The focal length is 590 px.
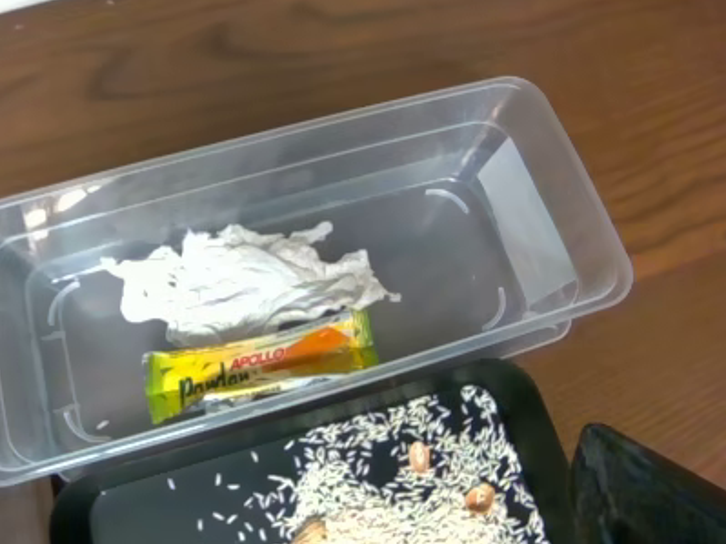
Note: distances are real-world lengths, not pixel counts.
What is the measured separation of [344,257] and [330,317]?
38mm

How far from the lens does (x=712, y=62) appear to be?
50.7 centimetres

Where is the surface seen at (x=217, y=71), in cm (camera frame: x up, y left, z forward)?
(15.0, 10.9, 42.9)

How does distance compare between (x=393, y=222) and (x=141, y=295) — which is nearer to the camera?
(x=141, y=295)

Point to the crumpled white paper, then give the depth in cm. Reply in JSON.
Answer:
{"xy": [242, 284], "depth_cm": 35.5}

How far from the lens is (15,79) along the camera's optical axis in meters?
0.399

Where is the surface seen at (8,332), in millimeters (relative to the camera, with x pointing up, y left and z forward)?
(-32, 186, 287)

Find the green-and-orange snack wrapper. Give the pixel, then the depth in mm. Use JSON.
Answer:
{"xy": [262, 366], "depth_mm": 340}

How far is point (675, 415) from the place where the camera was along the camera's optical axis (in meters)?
0.406

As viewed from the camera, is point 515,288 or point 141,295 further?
point 515,288

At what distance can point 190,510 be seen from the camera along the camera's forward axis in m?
0.332

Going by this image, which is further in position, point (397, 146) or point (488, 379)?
point (488, 379)

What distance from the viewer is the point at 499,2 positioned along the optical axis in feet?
1.619

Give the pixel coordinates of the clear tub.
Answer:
(550,171)

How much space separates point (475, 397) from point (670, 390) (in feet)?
0.423

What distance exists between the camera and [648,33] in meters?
0.507

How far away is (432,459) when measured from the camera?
0.366 m

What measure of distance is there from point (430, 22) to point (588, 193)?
22.9cm

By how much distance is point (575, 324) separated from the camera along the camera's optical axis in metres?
0.414

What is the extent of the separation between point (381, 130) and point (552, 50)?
0.224 meters
